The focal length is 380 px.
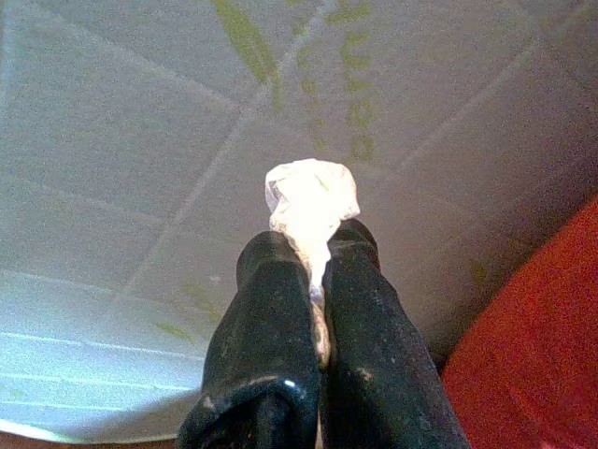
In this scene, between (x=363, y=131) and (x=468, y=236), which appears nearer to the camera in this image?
(x=363, y=131)

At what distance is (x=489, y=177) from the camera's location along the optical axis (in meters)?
0.264

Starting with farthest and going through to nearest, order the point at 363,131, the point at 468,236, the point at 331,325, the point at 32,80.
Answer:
the point at 468,236 → the point at 363,131 → the point at 32,80 → the point at 331,325

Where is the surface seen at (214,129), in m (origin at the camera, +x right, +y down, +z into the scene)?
(-0.046, -0.049, 0.203)

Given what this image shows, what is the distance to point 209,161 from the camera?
21.9 cm

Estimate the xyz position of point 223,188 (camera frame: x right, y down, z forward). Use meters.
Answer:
(-0.047, -0.020, 0.237)

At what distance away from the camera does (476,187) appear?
0.893 feet

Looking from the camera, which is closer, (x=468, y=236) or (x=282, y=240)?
(x=282, y=240)

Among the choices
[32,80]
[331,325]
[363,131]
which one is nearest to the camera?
[331,325]

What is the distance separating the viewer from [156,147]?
206mm

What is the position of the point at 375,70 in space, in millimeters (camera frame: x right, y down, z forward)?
(38, -75, 189)

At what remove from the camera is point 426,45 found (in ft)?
0.599

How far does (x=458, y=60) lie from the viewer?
0.627 ft

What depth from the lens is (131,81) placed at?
0.578 ft

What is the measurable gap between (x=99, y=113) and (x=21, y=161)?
0.184 ft

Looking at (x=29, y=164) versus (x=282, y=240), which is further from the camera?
(x=29, y=164)

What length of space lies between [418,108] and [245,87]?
9.6cm

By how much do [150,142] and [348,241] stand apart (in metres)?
0.159

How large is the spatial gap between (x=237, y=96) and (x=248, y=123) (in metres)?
0.017

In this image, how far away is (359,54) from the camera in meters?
0.182

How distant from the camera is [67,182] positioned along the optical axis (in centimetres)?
21.7

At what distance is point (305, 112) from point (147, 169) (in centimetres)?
9.6

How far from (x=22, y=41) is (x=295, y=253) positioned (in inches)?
6.34
